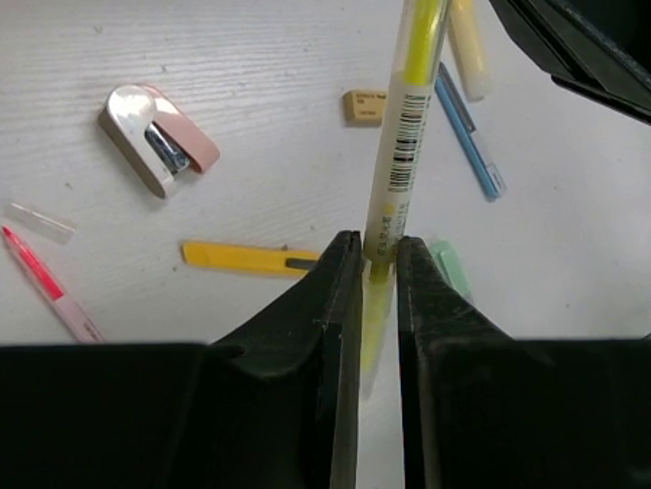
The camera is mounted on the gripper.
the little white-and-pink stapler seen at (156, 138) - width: 3.8 cm
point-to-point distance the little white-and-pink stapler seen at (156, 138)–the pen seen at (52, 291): 9.6 cm
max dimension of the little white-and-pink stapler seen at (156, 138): 5.5 cm
